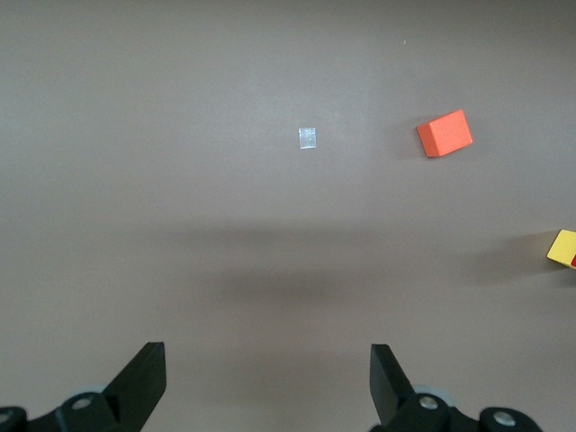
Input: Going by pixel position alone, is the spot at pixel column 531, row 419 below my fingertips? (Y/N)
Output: Y
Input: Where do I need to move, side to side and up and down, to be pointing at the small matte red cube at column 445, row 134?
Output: right: 217 millimeters, then up: 150 millimeters
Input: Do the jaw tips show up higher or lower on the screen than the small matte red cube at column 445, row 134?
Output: lower
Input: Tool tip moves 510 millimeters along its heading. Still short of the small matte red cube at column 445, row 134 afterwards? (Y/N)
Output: N
